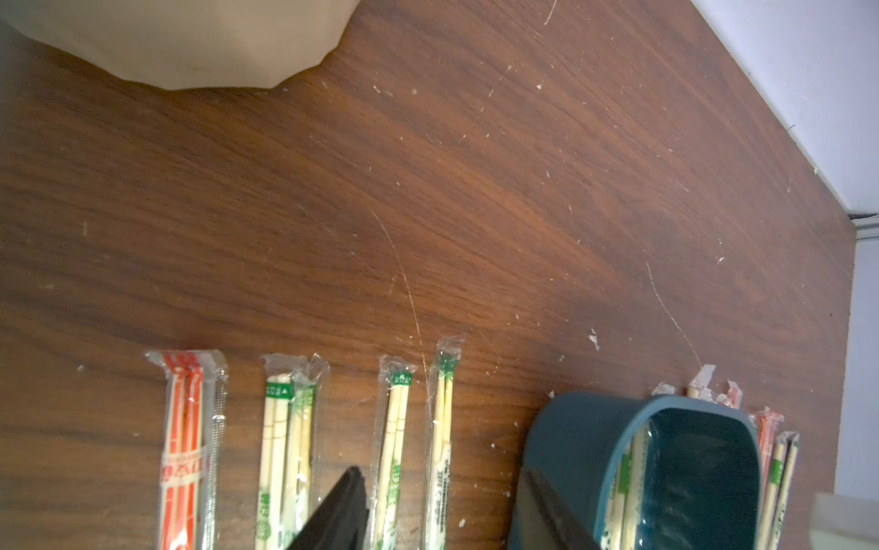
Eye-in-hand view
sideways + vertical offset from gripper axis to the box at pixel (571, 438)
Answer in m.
right by 0.068 m and down by 0.045 m
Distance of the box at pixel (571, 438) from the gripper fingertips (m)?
0.096 m
